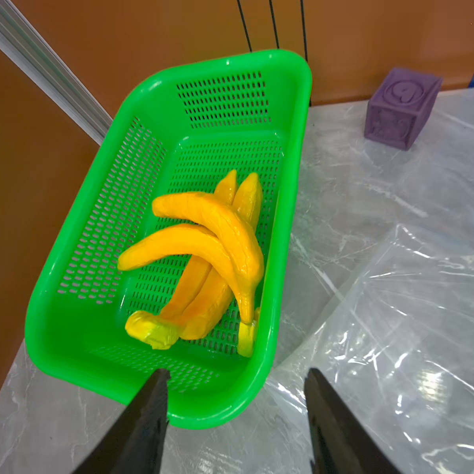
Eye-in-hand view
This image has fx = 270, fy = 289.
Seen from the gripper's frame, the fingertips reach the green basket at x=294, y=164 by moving 5 centimeters right, 3 centimeters up and 19 centimeters forward.
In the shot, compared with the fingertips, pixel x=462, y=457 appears lower.
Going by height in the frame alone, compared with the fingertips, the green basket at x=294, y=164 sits higher.
